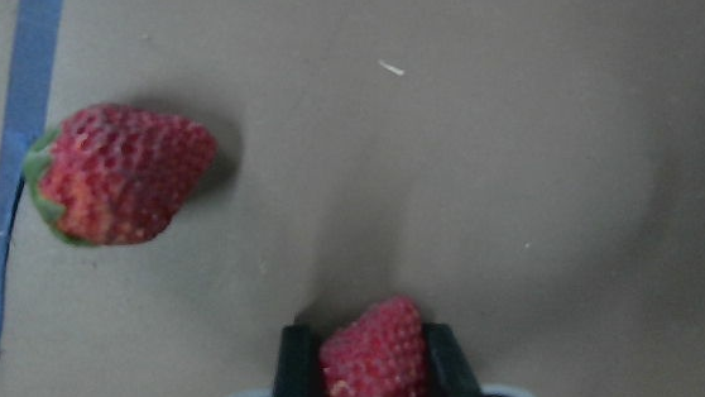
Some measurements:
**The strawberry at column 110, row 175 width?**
0.03 meters

